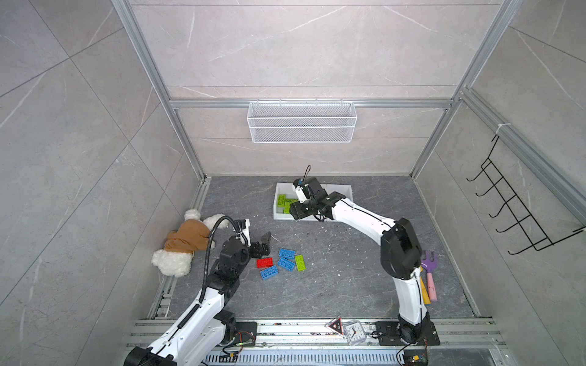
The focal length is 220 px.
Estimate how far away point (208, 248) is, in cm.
58.2
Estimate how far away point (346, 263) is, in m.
0.916
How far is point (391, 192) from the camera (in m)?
1.168
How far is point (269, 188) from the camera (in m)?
1.177
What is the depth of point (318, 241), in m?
0.980
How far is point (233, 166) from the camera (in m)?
1.230
